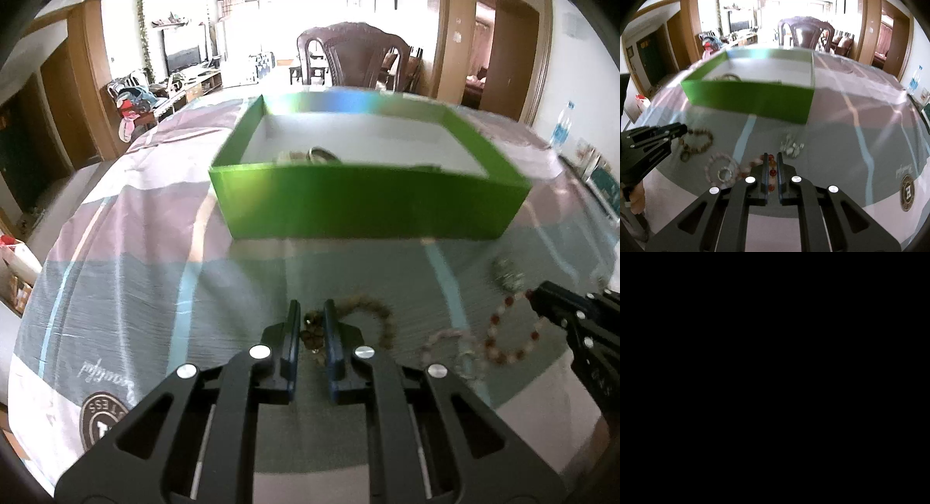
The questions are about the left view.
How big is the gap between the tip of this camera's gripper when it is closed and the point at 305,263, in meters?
0.059

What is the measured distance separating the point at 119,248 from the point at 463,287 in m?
0.323

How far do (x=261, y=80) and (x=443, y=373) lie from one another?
4.960m

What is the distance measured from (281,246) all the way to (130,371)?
0.528 feet

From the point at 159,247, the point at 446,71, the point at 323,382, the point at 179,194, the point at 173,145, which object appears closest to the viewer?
the point at 323,382

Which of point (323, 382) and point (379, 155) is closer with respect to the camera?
point (323, 382)

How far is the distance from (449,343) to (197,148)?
15.88 inches

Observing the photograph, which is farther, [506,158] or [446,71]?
[446,71]

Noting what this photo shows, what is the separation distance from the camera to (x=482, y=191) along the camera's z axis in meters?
0.152

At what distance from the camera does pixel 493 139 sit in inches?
15.55

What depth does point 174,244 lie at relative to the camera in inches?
7.81

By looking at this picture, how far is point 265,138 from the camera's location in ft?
1.015

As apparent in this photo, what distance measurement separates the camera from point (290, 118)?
0.982ft

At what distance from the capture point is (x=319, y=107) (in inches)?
11.34

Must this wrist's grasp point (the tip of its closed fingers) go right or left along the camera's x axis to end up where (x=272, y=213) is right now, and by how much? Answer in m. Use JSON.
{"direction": "left", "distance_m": 0.028}

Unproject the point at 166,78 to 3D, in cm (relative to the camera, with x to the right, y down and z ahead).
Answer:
(-232.2, -273.0, 260.6)

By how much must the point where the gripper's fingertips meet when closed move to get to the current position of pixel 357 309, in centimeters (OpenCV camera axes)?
(3.3, 0.9, 2.9)

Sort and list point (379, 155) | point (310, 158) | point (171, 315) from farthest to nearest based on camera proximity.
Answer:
point (379, 155) → point (310, 158) → point (171, 315)

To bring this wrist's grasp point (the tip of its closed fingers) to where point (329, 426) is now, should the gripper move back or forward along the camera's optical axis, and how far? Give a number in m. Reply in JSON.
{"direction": "back", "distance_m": 0.021}

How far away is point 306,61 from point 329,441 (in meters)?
1.049

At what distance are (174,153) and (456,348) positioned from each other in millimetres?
436

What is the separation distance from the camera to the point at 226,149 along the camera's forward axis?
17.5cm

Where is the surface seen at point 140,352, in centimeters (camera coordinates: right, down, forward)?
(-12.5, 7.8, 12.9)

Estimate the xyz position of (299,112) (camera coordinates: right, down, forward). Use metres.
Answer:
(-0.016, -0.186, 0.294)

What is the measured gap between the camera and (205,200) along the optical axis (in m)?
0.236

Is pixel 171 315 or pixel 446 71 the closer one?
pixel 171 315

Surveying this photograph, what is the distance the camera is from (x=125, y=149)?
2143 millimetres
